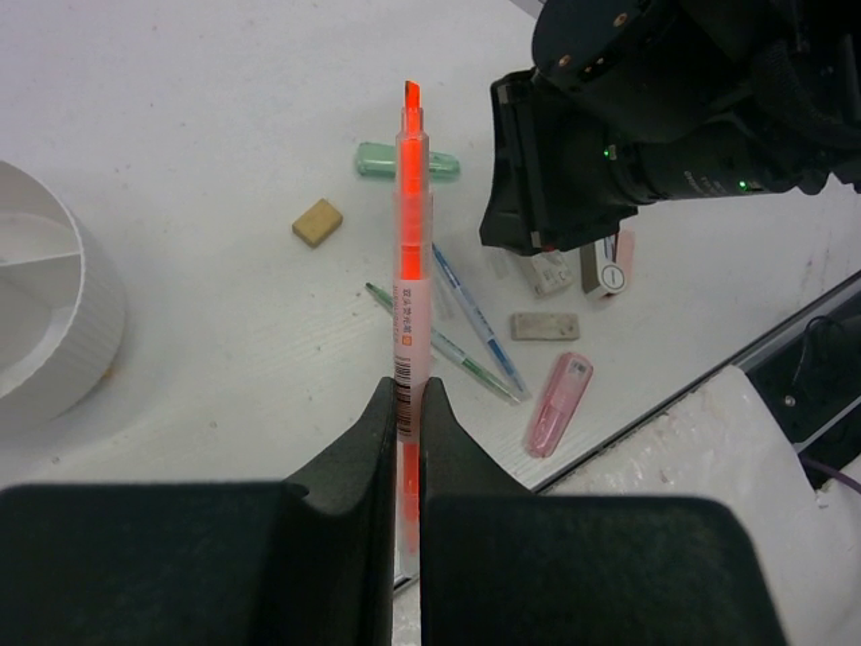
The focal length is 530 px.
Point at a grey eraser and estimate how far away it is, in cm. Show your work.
Pixel: (530, 326)
Edges: (511, 326), (579, 326)
Span in pixels = 579 − 511 = 68 px
Physical span ≈ 5.6 cm
Distance from the camera = focal length × physical span ÷ span in pixels = 530 × 5.6 ÷ 68 = 43.6 cm
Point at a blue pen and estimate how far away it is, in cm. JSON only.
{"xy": [464, 299], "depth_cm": 40.8}
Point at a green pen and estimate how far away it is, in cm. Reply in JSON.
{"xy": [440, 342], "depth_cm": 39.6}
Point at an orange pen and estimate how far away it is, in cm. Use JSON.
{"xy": [413, 202], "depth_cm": 12.4}
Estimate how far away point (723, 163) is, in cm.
20.3
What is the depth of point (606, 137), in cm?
24.5
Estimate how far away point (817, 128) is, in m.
0.170
